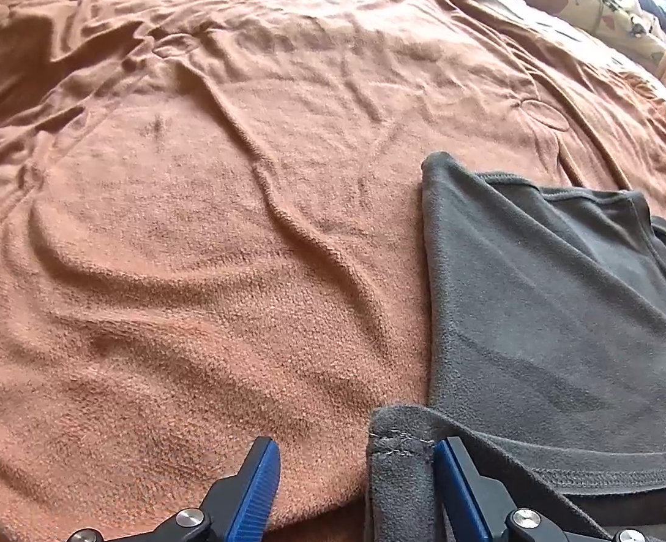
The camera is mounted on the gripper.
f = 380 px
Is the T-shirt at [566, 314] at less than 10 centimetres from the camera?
no
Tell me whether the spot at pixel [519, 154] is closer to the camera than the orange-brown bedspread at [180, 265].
no
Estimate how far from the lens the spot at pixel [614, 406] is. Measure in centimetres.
approx. 15.2 centimetres
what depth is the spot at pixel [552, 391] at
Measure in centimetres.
approx. 15.3 centimetres
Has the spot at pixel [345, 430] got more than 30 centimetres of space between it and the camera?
no
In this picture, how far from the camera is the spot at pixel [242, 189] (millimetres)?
approx. 224 millimetres
